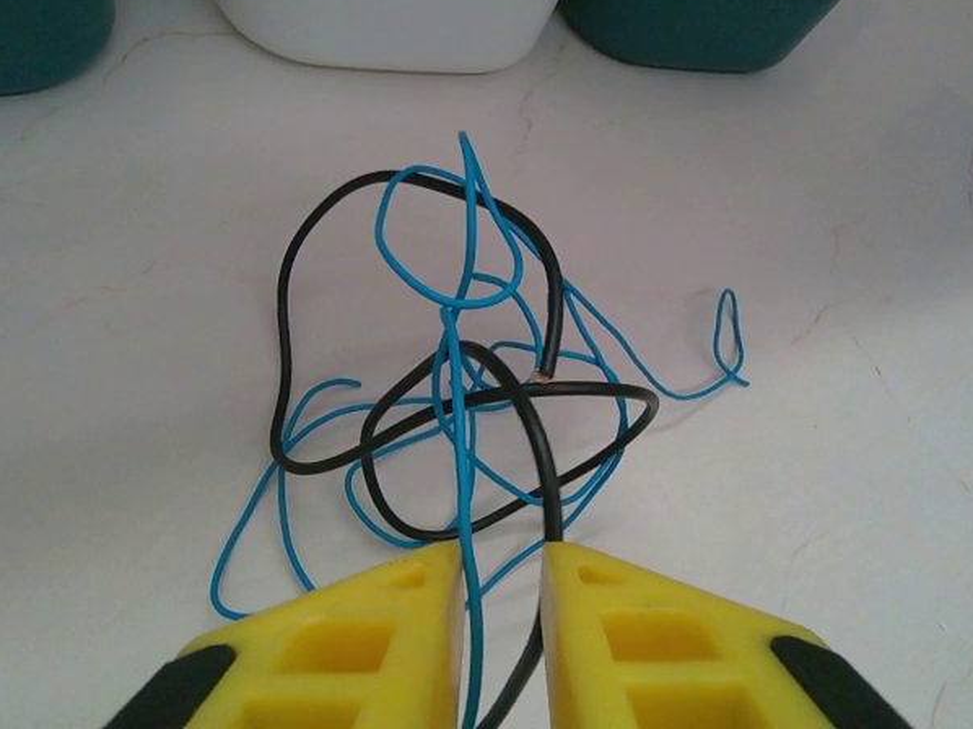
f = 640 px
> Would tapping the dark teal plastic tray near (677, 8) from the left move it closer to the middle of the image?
No.
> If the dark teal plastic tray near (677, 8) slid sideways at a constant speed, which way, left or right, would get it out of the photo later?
Left.
